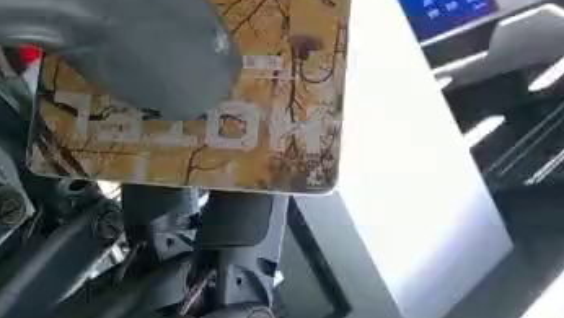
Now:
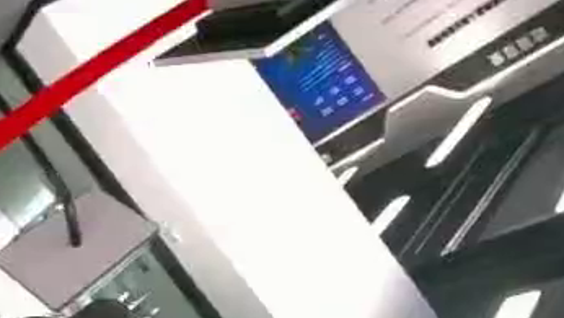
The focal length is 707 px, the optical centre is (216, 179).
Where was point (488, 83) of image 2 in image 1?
out of view
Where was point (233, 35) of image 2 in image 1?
out of view
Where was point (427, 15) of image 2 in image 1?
out of view
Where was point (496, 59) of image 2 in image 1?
out of view
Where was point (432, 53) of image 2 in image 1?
out of view
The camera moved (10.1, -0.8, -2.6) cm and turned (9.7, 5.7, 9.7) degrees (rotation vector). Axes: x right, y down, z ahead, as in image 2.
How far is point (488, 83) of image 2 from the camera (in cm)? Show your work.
In image 1: out of view, so can't triangulate
Estimated depth ≈ 793.0 cm
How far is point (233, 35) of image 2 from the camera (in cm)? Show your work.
In image 1: out of view, so can't triangulate
Estimated depth ≈ 130.5 cm
